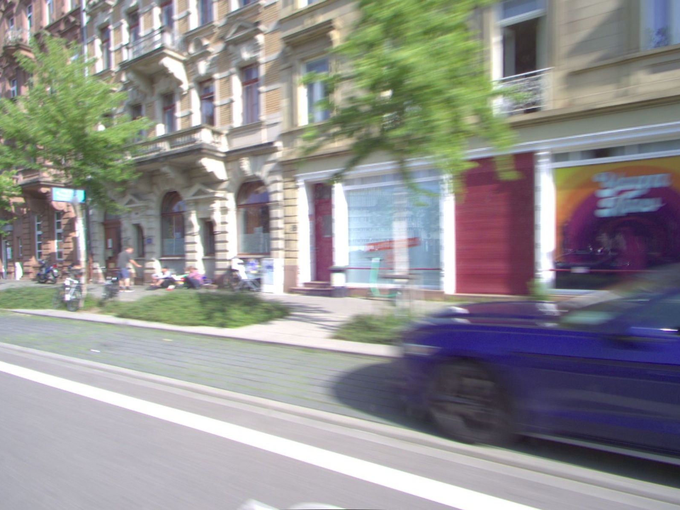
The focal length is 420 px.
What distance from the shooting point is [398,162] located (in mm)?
6876

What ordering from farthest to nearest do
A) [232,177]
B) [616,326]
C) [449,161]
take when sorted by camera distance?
1. [232,177]
2. [449,161]
3. [616,326]

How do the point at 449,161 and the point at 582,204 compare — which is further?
the point at 582,204

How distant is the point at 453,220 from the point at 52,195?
20.3 meters

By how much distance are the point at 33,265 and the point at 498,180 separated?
25.7 m

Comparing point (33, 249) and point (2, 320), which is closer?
point (2, 320)

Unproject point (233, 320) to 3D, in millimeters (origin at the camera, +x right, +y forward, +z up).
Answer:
(-2167, 8448, -1288)

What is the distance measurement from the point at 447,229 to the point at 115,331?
827cm

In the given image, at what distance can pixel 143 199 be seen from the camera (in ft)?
59.2

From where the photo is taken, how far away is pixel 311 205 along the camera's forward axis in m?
14.1

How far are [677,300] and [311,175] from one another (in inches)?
445

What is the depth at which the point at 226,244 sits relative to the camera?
50.8 ft

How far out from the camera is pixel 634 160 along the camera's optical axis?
9.27 meters

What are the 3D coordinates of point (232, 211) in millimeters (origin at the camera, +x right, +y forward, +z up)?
(-4010, 15457, 1563)

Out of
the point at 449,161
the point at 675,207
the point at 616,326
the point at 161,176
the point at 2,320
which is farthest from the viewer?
the point at 161,176

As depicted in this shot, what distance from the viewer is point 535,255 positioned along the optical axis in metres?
10.2

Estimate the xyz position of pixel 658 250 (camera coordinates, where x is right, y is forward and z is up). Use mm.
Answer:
(6799, 9073, 80)

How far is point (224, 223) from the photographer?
613 inches

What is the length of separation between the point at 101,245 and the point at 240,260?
9.61 meters

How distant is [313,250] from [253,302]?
17.1 feet

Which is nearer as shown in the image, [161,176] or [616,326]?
[616,326]

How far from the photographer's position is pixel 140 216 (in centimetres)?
1796

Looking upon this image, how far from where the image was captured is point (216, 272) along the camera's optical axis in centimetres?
1603
